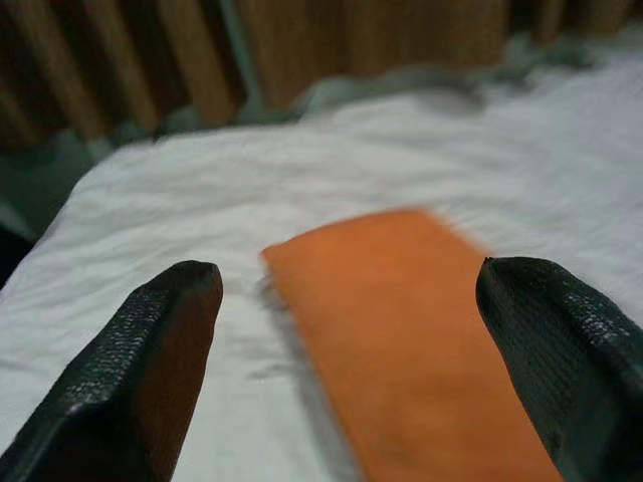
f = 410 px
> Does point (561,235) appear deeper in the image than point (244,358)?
Yes
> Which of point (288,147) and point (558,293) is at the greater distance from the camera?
point (288,147)
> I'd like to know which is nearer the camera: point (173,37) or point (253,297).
point (253,297)
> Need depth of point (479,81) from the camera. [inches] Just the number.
36.1
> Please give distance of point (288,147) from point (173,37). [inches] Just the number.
11.4
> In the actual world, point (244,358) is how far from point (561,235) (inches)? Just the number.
16.5
